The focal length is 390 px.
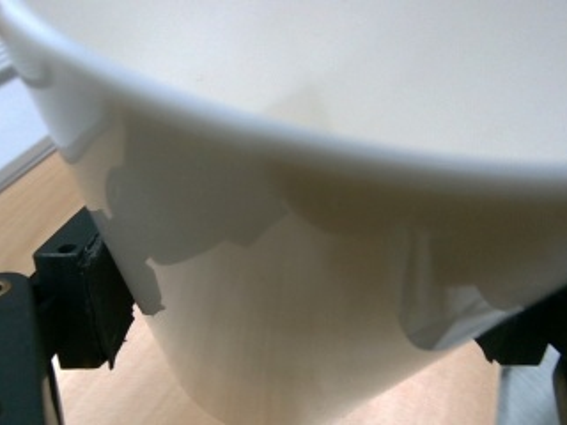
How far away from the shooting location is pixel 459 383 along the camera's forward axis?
198mm

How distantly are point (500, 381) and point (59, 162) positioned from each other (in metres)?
0.299

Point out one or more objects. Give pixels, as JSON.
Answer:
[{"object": "cup", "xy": [310, 293]}]

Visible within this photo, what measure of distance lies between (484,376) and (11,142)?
1.038ft

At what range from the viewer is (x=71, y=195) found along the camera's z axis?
0.795ft

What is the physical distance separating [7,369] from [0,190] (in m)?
0.234

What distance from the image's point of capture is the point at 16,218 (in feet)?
0.741

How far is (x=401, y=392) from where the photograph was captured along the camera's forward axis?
19.0 cm

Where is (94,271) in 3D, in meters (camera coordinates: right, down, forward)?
(-0.036, 0.011, 0.071)

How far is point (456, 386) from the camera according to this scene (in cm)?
19.6

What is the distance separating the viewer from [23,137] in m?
0.250

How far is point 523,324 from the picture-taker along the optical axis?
8.0 cm

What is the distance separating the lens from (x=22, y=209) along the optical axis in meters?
0.231

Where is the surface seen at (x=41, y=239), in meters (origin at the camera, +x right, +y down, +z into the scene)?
(-0.144, 0.016, 0.219)
